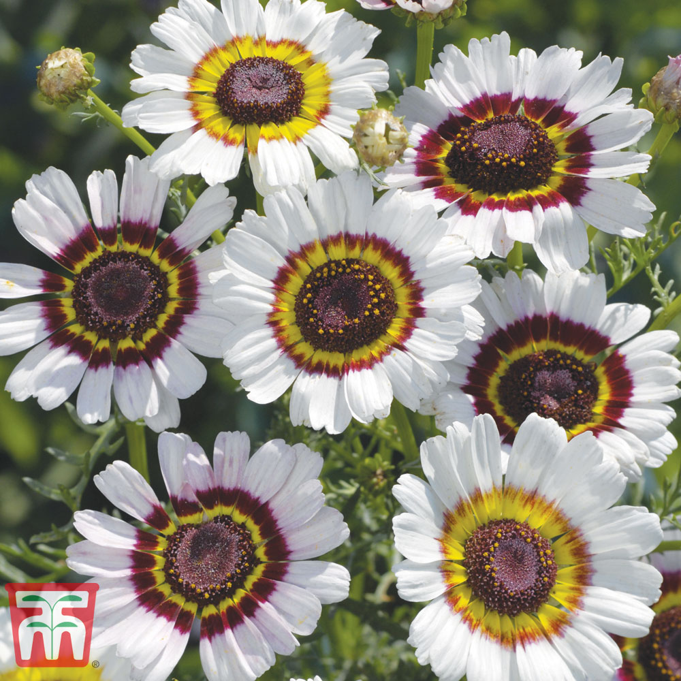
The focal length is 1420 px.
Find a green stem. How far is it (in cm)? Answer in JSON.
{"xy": [139, 143], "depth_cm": 34.0}
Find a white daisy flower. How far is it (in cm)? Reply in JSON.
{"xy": [343, 302], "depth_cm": 32.9}
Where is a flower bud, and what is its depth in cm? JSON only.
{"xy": [66, 76], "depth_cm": 34.0}
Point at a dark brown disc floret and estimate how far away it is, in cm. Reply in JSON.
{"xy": [502, 154], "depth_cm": 33.8}
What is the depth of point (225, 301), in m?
0.314
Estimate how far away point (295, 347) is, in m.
0.326
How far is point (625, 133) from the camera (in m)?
0.333
